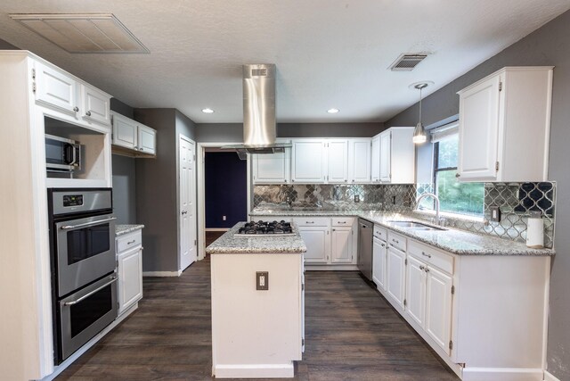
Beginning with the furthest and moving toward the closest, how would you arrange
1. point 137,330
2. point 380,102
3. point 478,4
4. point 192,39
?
point 380,102
point 137,330
point 192,39
point 478,4

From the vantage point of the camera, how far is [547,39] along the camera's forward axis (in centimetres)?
170

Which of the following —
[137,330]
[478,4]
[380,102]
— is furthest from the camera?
[380,102]

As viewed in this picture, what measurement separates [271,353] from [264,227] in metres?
1.02

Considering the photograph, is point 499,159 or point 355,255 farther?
point 355,255

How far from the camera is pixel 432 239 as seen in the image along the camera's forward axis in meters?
1.99

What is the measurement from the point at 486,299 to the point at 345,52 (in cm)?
215

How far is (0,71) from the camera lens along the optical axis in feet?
5.07

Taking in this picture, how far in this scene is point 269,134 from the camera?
228cm

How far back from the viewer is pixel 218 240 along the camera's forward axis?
6.25 feet

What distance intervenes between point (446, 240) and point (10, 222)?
3.11 m

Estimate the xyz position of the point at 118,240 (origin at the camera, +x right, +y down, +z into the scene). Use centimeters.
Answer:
(-160, 48, 235)

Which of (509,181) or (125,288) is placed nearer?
(509,181)

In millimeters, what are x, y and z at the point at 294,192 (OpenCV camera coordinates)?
(169, 32, 4438)

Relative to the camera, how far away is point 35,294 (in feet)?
5.27

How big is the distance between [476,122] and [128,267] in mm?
3424

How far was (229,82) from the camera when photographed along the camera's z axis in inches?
105

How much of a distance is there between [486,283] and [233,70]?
2.72m

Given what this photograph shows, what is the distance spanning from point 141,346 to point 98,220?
1133 millimetres

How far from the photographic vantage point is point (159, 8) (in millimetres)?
1544

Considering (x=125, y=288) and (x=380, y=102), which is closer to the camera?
(x=125, y=288)

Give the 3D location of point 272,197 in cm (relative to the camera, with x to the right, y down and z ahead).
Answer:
(-23, 13, 445)

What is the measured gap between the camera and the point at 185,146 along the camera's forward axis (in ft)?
13.0
